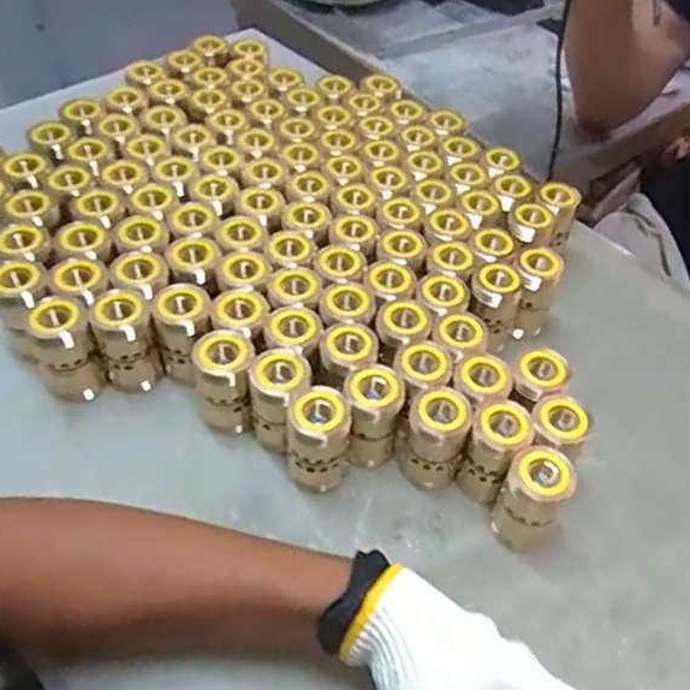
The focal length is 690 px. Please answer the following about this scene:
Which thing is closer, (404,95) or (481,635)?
(481,635)

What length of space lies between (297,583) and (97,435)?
0.227 metres

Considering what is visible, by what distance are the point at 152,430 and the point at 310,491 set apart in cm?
12.8

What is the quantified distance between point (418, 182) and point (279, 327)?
0.221m

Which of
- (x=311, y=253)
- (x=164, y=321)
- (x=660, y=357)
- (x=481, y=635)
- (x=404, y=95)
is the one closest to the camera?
(x=481, y=635)

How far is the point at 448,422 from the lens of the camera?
455 mm

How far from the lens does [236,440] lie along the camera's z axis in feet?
1.698

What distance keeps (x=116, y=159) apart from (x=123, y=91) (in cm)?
11.0

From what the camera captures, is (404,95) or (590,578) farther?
(404,95)

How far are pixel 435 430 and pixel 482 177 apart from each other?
0.296m

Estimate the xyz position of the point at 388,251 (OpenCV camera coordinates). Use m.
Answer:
(0.036, -0.075, 0.560)

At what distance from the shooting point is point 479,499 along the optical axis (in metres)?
0.490

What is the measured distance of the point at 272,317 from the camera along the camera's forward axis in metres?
0.502

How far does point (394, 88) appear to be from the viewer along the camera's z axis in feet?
2.441

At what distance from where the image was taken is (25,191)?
577 mm

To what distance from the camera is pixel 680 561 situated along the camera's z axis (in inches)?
18.34

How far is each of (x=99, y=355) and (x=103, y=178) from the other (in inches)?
6.60

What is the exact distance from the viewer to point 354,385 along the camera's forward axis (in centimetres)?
46.8

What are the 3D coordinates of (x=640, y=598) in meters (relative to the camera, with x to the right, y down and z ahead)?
(0.198, 0.170, 0.447)

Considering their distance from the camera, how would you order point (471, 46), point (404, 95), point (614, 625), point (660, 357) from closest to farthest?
point (614, 625) → point (660, 357) → point (404, 95) → point (471, 46)

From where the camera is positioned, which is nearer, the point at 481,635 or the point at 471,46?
the point at 481,635

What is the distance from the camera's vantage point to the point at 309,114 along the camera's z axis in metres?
0.699

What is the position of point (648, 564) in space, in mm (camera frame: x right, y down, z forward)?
(212, 153, 464)
